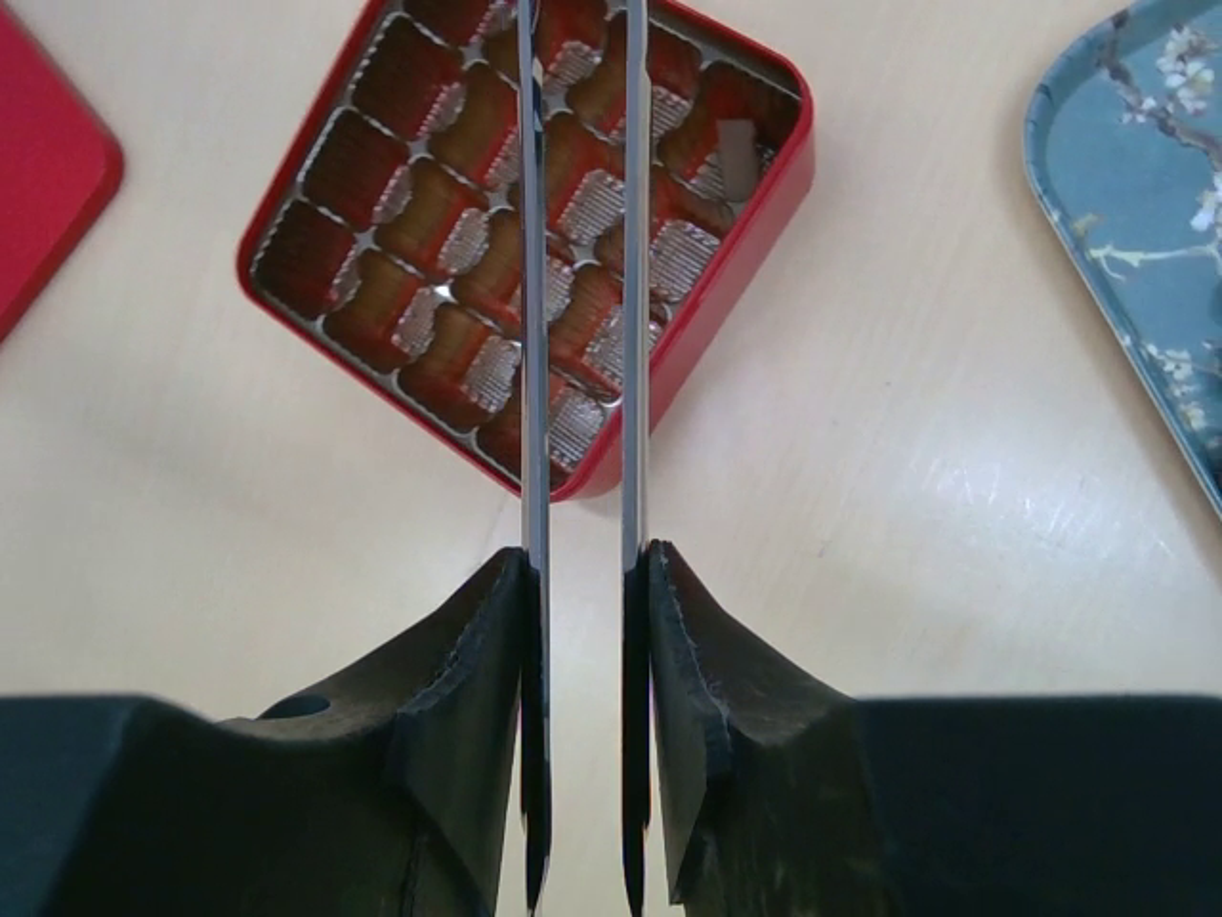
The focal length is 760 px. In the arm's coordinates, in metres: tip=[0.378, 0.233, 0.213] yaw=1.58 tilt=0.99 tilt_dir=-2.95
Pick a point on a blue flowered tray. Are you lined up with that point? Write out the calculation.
Blue flowered tray: pixel (1127, 113)
Spot straight below the gripper: (720, 542)
Offset right in the image ≈ 0.158 m
Offset up in the image ≈ 0.157 m
Image right, in the arm's axes = (cos(yaw), sin(yaw)) = (cos(1.58), sin(1.58)) = (-0.009, 1.000)
Image up, in the arm's axes = (-sin(yaw), cos(yaw)) = (-1.000, -0.009)
Move = offset right · image right + offset up · image up = 0.158 · (-0.009, 1.000) + 0.157 · (-1.000, -0.009) = (-0.158, 0.157) m
Target = tip + move = (0.378, 0.233) + (-0.158, 0.157) = (0.220, 0.390) m
Length of the move = √((-0.158)² + 0.157²) = 0.223 m
Lined up (within 0.02 m)? 0.223 ≥ 0.02, so no
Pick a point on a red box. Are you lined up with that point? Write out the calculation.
Red box: pixel (384, 243)
Spot straight below the gripper: (720, 542)
Offset right in the image ≈ -0.128 m
Offset up in the image ≈ 0.126 m
Image right, in the arm's axes = (cos(yaw), sin(yaw)) = (cos(1.58), sin(1.58)) = (-0.009, 1.000)
Image up, in the arm's axes = (-sin(yaw), cos(yaw)) = (-1.000, -0.009)
Move = offset right · image right + offset up · image up = -0.128 · (-0.009, 1.000) + 0.126 · (-1.000, -0.009) = (-0.125, -0.129) m
Target = tip + move = (0.378, 0.233) + (-0.125, -0.129) = (0.253, 0.104) m
Length of the move = √((-0.125)² + (-0.129)²) = 0.180 m
Lined up (within 0.02 m)? 0.180 ≥ 0.02, so no
